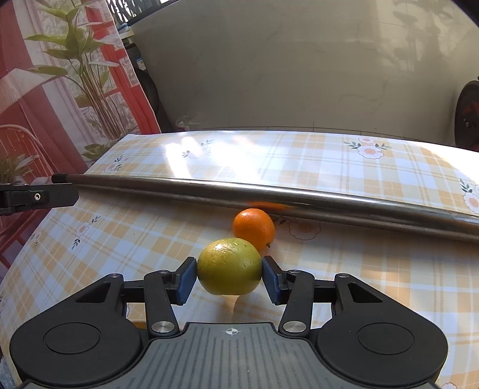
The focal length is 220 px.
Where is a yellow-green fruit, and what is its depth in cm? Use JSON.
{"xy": [229, 266], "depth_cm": 12.7}
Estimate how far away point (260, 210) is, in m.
0.200
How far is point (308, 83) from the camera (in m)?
1.051
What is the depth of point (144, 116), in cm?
89.5
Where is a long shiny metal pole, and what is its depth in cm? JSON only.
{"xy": [269, 194], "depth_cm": 21.2}
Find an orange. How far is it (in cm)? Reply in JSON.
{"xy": [254, 227], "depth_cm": 18.6}
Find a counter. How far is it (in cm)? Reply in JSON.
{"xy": [120, 254], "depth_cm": 24.6}
